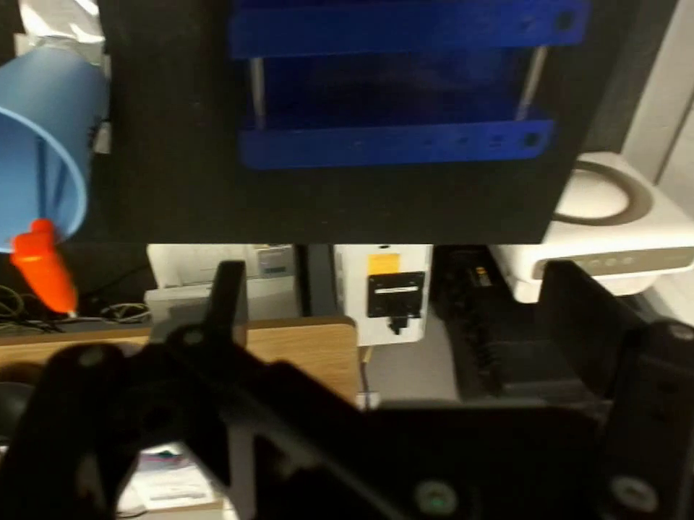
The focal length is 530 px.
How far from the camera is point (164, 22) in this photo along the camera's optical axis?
1.165 feet

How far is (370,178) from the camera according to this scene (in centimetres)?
43.8

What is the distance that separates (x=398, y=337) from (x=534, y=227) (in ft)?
2.855

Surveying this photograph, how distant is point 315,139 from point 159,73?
0.125m

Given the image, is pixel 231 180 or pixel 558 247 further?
pixel 558 247

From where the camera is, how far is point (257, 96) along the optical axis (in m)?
0.379

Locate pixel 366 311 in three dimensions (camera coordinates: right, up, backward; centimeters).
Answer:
(4.5, -12.3, -126.3)

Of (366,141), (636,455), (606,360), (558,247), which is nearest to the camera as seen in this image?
(636,455)

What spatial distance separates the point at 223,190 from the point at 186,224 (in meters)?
0.052

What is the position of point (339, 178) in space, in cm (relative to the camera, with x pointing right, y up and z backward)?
(-0.7, 6.7, -43.6)

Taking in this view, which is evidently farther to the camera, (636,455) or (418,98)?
(418,98)

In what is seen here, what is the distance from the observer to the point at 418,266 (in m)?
1.195

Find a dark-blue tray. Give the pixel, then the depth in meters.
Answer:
(392, 145), 0.368 meters

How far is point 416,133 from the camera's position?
0.364m

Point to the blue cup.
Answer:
(65, 91)

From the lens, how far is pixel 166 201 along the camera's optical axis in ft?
1.438

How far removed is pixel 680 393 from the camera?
8.9cm

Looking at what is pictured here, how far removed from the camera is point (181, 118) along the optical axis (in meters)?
0.395

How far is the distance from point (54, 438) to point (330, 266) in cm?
114.0
